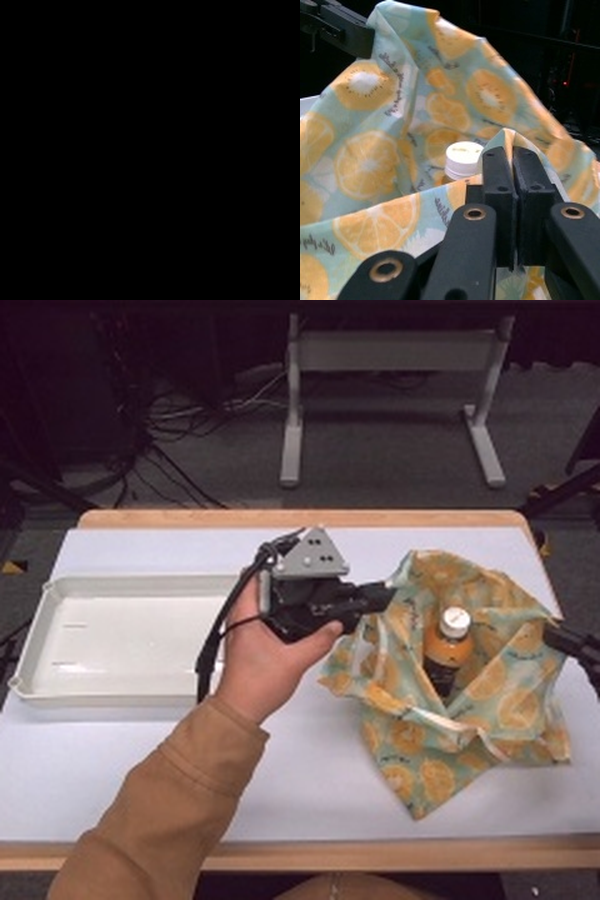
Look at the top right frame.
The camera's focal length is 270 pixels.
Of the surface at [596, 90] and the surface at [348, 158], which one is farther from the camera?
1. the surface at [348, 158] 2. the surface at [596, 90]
2
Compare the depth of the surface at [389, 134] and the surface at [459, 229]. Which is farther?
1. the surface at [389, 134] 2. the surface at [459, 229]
1
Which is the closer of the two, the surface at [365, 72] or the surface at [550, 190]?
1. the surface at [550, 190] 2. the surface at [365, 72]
1
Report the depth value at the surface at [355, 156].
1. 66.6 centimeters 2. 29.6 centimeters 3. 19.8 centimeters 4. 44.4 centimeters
3
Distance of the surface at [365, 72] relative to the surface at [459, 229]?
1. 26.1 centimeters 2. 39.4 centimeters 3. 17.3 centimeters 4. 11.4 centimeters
3
